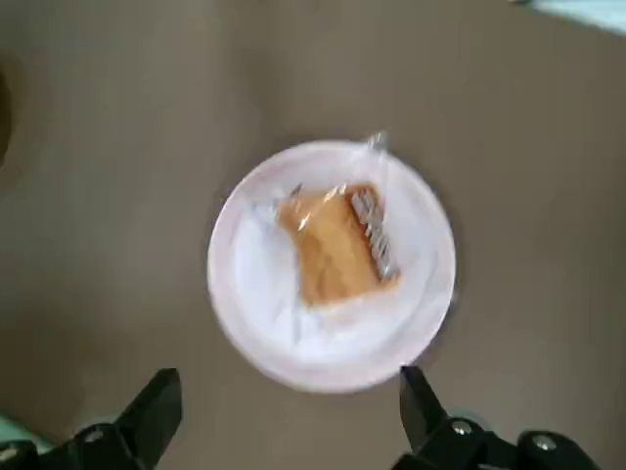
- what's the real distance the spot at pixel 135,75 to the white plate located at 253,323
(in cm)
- 23.0 centimetres.
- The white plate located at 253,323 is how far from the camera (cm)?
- 29.9 centimetres.
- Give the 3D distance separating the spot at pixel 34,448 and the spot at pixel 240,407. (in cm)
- 22.5 centimetres.
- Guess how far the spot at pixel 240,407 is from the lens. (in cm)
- 30.6 centimetres.
